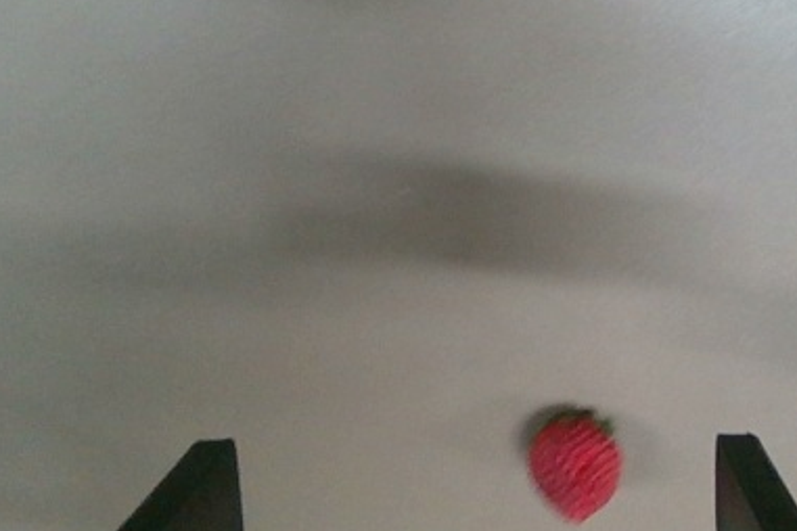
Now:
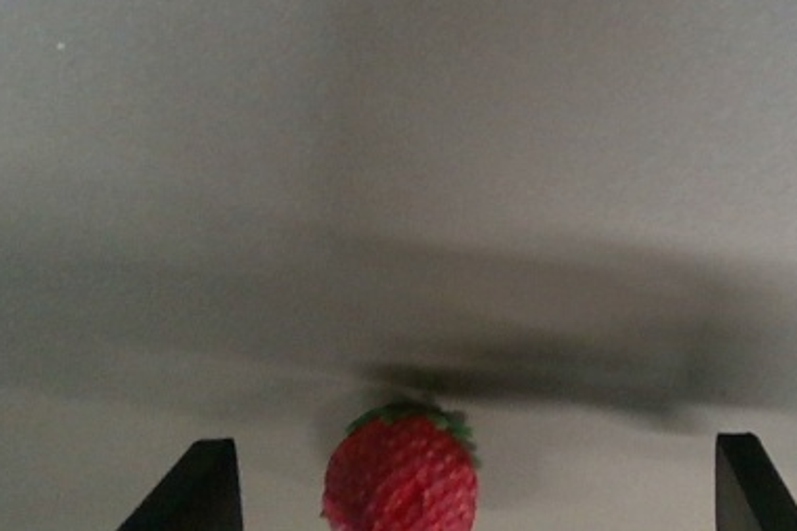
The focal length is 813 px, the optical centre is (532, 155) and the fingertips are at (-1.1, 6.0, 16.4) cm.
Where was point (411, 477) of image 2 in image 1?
[579, 457]
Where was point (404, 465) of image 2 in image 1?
[575, 450]
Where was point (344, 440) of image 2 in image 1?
[537, 436]
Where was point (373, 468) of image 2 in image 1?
[558, 453]
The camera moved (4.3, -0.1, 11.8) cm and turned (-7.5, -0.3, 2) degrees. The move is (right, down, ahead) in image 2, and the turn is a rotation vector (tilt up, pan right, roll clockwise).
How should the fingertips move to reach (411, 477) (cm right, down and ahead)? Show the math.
In image 1: (579, 457)
Lens distortion: small
Corrected for the turn = (579, 457) rotated by (7.5, 0.3, -2) degrees = (590, 339)
Shift in x = 590 - 411 = 179 px
Pixels from centre = 590 - 532 = 58 px
Depth = (focal length × move right - pixels from centre × move ahead) / shift = (813 × 4.3 - 58 × 11.8) / 179 = (3495.9 - 684.4) / 179 = 2811.5 / 179 = 15.7 cm
Right of the camera = (x - centre x) × depth / focal length = (411 - 532) × 15.7 / 813 = -2.3 cm
Down from the camera = (y - centre y) × depth / focal length = (477 - 155) × 15.7 / 813 = 6.2 cm
Offset = (right, down, depth) - fingertips = (-2.3, 6.2, 15.7) - (-1.1, 6.0, 16.4) = (-1.2, 0.2, -0.7) cm
Would the fingertips close on that exact spot? yes
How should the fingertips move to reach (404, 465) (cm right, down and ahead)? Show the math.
In image 1: (575, 450)
Lens distortion: small
Corrected for the turn = (575, 450) rotated by (7.5, 0.3, -2) degrees = (586, 333)
Shift in x = 586 - 404 = 182 px
Pixels from centre = 586 - 532 = 54 px
Depth = (focal length × move right - pixels from centre × move ahead) / shift = (813 × 4.3 - 54 × 11.8) / 182 = (3495.9 - 637.2) / 182 = 2858.7 / 182 = 15.7 cm
Right of the camera = (x - centre x) × depth / focal length = (404 - 532) × 15.7 / 813 = -2.5 cm
Down from the camera = (y - centre y) × depth / focal length = (465 - 155) × 15.7 / 813 = 6.0 cm
Offset = (right, down, depth) - fingertips = (-2.5, 6.0, 15.7) - (-1.1, 6.0, 16.4) = (-1.4, 0.0, -0.7) cm
Would the fingertips close on that exact spot? yes
